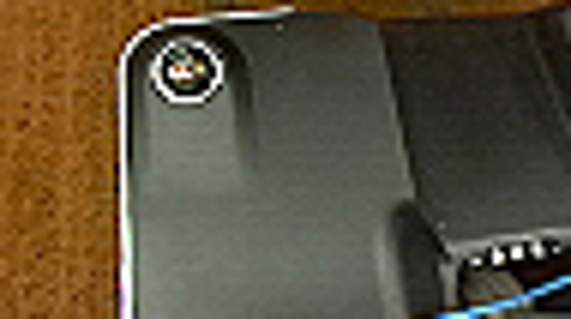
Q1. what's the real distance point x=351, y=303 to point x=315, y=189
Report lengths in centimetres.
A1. 9.1

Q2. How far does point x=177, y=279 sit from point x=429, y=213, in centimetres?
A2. 20.9

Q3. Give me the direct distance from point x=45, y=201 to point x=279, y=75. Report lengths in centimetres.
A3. 38.5

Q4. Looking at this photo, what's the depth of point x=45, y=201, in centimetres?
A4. 69.4

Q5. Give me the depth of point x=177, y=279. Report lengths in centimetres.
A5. 41.4

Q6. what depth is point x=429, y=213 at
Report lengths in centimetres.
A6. 45.8

